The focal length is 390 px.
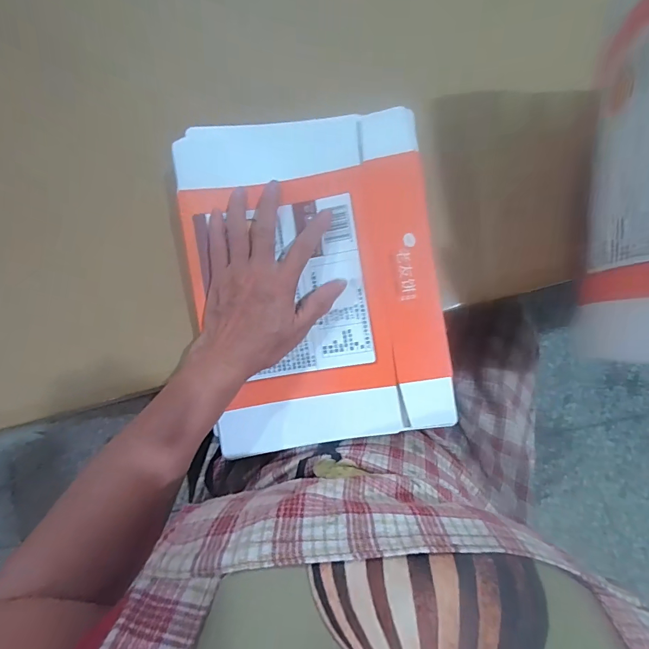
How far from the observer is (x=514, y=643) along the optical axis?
0.153m

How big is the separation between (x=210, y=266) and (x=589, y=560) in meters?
1.248

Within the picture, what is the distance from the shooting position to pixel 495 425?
1.687 feet

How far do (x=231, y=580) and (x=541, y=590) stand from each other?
0.132 meters

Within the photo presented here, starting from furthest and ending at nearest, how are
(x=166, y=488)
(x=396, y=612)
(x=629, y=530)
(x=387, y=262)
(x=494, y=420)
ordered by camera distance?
(x=629, y=530)
(x=494, y=420)
(x=387, y=262)
(x=166, y=488)
(x=396, y=612)

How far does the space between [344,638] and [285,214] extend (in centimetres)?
31.8

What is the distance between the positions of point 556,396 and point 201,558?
1.158 metres

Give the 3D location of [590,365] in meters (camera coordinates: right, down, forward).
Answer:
(0.738, 0.114, 1.085)

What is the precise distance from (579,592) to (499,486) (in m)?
0.306

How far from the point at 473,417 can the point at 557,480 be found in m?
0.791

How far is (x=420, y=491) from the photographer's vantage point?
10.52 inches

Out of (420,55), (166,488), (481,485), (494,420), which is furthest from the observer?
(420,55)

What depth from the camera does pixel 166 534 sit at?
195 millimetres

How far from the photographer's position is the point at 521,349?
0.595 meters

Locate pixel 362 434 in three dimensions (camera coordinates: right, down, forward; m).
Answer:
(0.036, 0.106, 0.374)

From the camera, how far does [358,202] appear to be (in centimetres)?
36.2

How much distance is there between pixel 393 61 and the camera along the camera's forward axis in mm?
591

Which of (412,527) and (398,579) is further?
(412,527)

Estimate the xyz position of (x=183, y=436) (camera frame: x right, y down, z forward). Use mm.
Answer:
(-111, 87, 306)

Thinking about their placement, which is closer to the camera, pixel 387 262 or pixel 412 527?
pixel 412 527

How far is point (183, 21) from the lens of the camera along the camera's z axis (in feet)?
1.586

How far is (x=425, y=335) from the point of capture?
357mm

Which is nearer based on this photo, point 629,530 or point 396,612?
point 396,612
